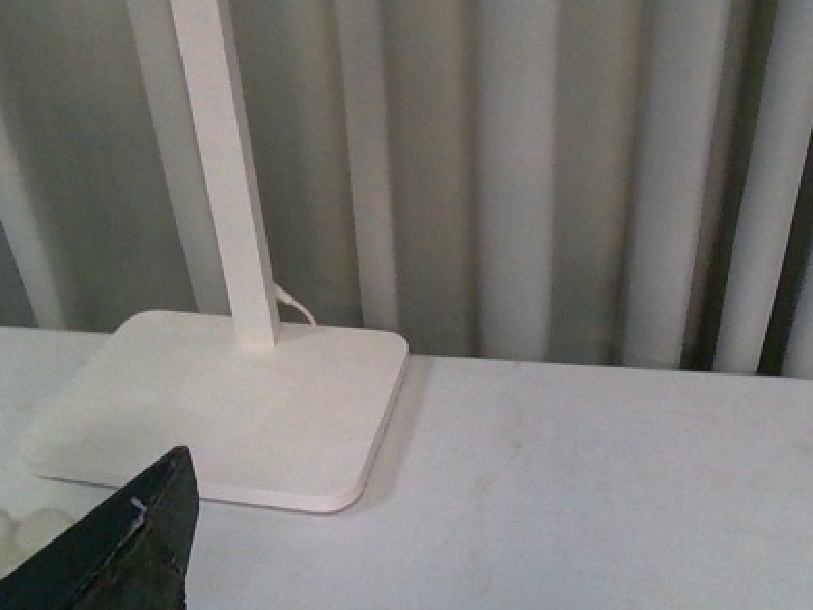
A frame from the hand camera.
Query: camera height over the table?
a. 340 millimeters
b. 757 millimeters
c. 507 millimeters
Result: a.
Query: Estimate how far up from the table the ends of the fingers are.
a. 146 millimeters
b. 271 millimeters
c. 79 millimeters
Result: b.
